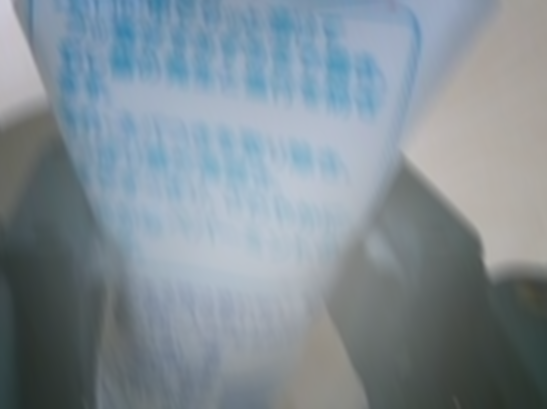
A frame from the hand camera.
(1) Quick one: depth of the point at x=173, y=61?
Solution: Its depth is about 2.9 in.
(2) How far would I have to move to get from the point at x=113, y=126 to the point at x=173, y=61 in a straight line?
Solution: I get 0.4 in.
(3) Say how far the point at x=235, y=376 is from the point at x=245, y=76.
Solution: Around 1.4 in.
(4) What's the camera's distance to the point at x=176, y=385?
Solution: It's roughly 3.3 in from the lens.
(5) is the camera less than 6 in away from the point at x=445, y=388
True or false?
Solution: true
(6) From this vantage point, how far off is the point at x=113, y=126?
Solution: The point at x=113, y=126 sits about 3.0 in away.
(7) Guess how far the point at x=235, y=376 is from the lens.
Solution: 3.4 in.
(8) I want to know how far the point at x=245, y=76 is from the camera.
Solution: I'd estimate 3.0 in.
